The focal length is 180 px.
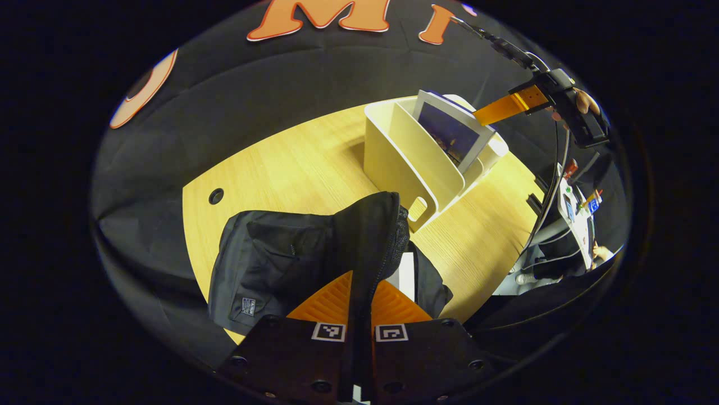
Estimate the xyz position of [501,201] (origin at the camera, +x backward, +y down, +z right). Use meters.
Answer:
(-0.416, -0.019, 0.433)

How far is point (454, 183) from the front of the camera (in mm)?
302

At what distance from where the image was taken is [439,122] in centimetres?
28.6

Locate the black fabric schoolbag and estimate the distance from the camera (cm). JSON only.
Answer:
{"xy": [281, 258], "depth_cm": 30.0}

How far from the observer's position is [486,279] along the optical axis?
313mm

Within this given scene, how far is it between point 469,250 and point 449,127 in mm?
307

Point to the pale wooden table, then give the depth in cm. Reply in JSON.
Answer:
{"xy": [291, 163], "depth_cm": 46.8}

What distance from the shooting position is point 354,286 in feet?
0.370

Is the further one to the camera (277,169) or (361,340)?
(277,169)

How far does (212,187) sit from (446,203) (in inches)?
26.20

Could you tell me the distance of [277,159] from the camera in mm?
475

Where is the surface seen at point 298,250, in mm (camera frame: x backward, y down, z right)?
(-311, 92, -110)

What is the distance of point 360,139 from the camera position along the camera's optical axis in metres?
0.514

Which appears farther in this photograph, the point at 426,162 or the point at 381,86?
the point at 381,86

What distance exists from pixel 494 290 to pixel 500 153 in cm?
38.2

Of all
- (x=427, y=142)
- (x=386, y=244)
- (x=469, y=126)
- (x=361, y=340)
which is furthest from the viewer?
(x=427, y=142)

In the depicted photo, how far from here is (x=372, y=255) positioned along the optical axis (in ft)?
0.420

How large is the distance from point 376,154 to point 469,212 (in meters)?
0.292

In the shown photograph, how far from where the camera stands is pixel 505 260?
0.331 metres
